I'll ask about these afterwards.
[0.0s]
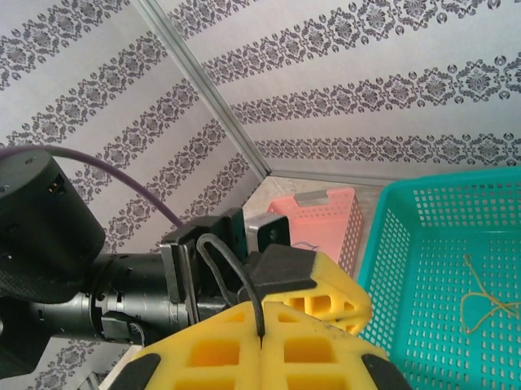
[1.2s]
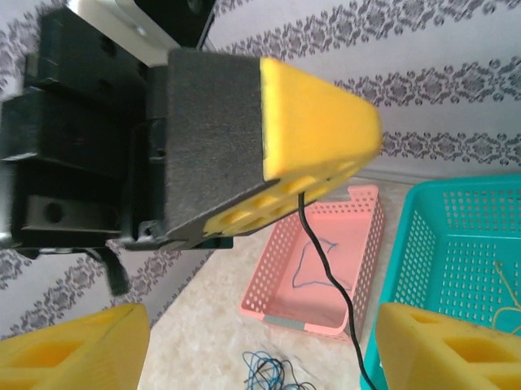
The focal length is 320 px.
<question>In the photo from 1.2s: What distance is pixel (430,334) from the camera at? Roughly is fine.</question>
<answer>around 3 inches</answer>
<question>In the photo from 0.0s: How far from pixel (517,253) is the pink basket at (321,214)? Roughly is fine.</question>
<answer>around 14 inches</answer>
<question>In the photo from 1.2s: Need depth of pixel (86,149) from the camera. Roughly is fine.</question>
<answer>around 4 inches</answer>
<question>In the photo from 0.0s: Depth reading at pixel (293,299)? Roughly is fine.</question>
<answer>around 6 inches</answer>
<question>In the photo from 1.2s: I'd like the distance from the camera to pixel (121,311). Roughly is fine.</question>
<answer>around 3 inches</answer>
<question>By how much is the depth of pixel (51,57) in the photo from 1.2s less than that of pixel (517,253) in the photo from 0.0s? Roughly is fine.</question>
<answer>15 inches</answer>
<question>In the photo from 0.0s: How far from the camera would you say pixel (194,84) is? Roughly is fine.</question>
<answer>around 34 inches</answer>
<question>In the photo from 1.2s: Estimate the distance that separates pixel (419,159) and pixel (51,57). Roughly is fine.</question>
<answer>around 28 inches</answer>
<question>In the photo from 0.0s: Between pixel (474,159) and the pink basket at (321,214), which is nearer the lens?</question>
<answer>pixel (474,159)</answer>
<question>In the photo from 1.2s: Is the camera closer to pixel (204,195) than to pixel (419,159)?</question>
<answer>yep</answer>
